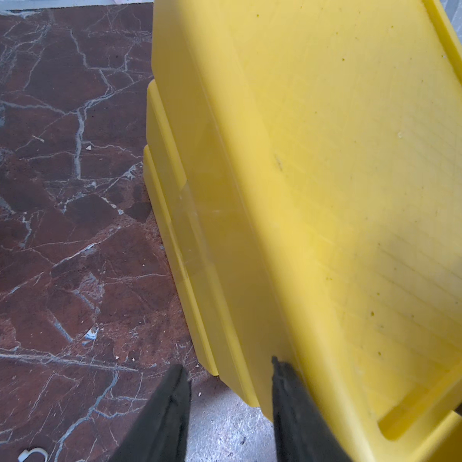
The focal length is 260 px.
For a straight-on approach to the yellow plastic drawer housing at x=369, y=254, shift the end effector 55mm right and 33mm up.
In this image, the depth of the yellow plastic drawer housing at x=369, y=254 is roughly 103mm.
